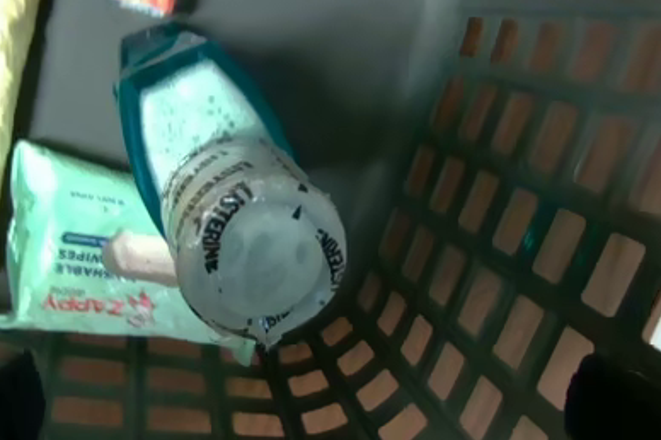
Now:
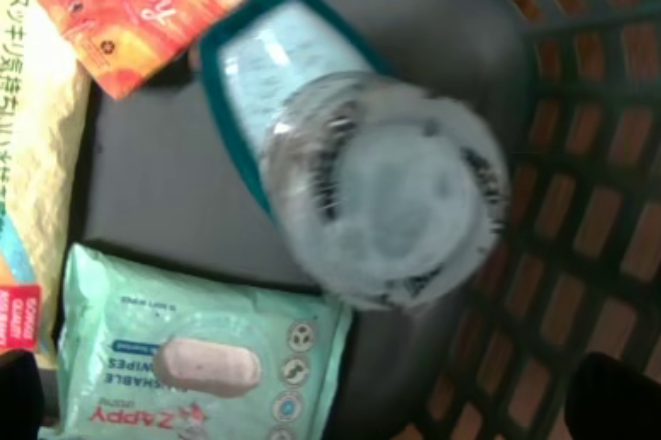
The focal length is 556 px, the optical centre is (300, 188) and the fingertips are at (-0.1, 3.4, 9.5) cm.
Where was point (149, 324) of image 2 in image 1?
[97, 218]
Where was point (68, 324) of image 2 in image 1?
[17, 218]
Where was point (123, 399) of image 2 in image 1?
[74, 288]
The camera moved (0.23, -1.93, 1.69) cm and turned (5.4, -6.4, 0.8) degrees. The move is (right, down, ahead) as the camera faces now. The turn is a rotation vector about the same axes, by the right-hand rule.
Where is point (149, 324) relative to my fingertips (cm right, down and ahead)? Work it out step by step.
Match in image 1: (97, 218)
Lens distortion: small
Without the rotation = (97, 218) rotated by (-5.4, 6.4, -0.8) degrees = (164, 271)
Disparity in y = 271 - 324 = -53 px
Pixels from centre = 271 - 188 = 83 px
Depth = (focal length × move down - pixels from centre × move ahead) / disparity = (556 × (-1.93) - 83 × 1.69) / (-53) = (-1073.08 - 140.27) / (-53) = -1213.35 / (-53) = 22.9 cm
Right of the camera = (x - centre x) × depth / focal length = (149 - 300) × 22.9 / 556 = -6.2 cm
Down from the camera = (y - centre y) × depth / focal length = (324 - 188) × 22.9 / 556 = 5.6 cm
From the fingertips = (right, down, depth) - fingertips = (-6.2, 5.6, 22.9) - (-0.1, 3.4, 9.5) = (-6.1, 2.2, 13.4) cm
Between the fingers? no
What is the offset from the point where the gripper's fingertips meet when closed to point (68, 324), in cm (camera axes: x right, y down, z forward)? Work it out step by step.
Match in image 1: (17, 218)
Lens distortion: small
Without the rotation = (17, 218) rotated by (-5.4, 6.4, -0.8) degrees = (90, 272)
Disparity in y = 272 - 324 = -52 px
Pixels from centre = 272 - 188 = 84 px
Depth = (focal length × move down - pixels from centre × move ahead) / disparity = (556 × (-1.93) - 84 × 1.69) / (-52) = (-1073.08 - 141.96) / (-52) = -1215.04 / (-52) = 23.4 cm
Right of the camera = (x - centre x) × depth / focal length = (68 - 300) × 23.4 / 556 = -9.8 cm
Down from the camera = (y - centre y) × depth / focal length = (324 - 188) × 23.4 / 556 = 5.7 cm
From the fingertips = (right, down, depth) - fingertips = (-9.8, 5.7, 23.4) - (-0.1, 3.4, 9.5) = (-9.7, 2.3, 13.9) cm
Between the fingers? no
